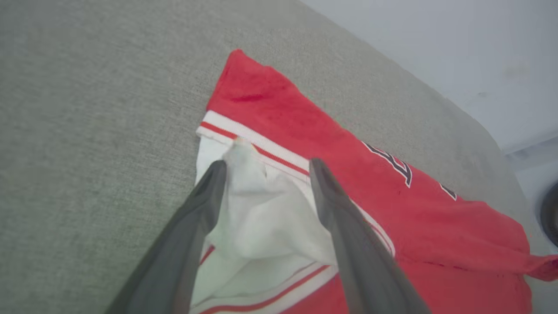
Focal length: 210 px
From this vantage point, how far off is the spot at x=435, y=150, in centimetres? 30.2 centimetres
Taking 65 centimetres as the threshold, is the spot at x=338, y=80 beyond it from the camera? No
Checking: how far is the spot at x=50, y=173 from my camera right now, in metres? 0.108 metres
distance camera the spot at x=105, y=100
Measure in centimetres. 13.4 centimetres
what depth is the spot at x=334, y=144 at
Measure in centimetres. 19.7 centimetres
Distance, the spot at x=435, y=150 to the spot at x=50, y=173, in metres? 0.395 metres
